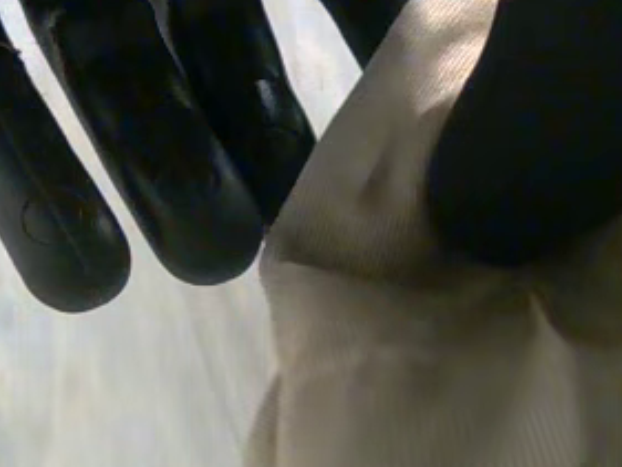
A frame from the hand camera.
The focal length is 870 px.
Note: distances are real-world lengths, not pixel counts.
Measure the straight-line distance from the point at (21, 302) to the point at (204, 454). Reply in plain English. It comes to 169 millimeters.
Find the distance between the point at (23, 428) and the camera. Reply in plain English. The point at (23, 428) sits about 578 millimeters away.
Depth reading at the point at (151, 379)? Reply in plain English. Its depth is about 617 millimeters.
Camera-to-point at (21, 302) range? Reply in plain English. Somewhere near 604 millimeters.
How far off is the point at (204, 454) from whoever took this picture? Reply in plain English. Approximately 612 millimeters.
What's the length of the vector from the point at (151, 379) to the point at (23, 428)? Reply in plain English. The distance is about 94 millimeters.
